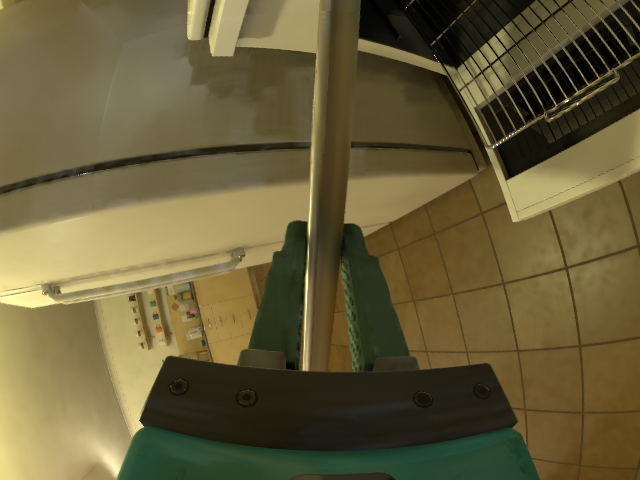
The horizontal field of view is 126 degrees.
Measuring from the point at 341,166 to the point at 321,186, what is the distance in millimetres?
14

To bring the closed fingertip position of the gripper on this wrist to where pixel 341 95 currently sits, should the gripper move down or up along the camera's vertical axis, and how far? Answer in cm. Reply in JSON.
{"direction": "up", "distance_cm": 5.9}

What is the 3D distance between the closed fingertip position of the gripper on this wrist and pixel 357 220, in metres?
0.799

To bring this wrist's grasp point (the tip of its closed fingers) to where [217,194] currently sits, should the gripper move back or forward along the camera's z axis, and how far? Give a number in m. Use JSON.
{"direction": "forward", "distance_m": 0.285}

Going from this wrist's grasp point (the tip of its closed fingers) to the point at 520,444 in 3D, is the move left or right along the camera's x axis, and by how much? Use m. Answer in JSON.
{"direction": "right", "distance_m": 0.039}

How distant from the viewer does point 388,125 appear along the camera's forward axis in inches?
25.63

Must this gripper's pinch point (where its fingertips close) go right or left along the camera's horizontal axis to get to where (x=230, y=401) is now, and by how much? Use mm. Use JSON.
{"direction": "left", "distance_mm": 20}

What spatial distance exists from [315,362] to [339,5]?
0.200m

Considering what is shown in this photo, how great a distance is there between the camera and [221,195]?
1.510 ft

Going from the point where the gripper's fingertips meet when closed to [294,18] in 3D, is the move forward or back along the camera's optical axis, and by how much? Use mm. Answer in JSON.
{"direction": "forward", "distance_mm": 173}

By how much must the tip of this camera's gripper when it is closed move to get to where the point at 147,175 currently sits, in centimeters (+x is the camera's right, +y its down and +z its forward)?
(-27.5, -9.9, 23.0)

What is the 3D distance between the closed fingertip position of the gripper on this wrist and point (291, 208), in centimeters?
47.9

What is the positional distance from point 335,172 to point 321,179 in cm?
1.0

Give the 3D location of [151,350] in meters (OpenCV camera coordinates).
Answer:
(-2.450, 1.607, 3.542)

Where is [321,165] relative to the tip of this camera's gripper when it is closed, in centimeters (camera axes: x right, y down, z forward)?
(-0.2, -2.8, -4.9)

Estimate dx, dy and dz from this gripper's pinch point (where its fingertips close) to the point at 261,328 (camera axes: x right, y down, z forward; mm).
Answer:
(-20, 30, -83)

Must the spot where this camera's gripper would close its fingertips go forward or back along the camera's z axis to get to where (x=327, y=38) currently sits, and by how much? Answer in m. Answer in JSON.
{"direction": "back", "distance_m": 0.072}

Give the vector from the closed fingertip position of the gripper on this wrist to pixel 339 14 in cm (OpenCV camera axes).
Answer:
(0.6, -9.2, -7.1)

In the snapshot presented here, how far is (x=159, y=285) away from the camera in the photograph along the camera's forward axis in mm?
783

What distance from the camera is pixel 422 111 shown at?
73.5 cm
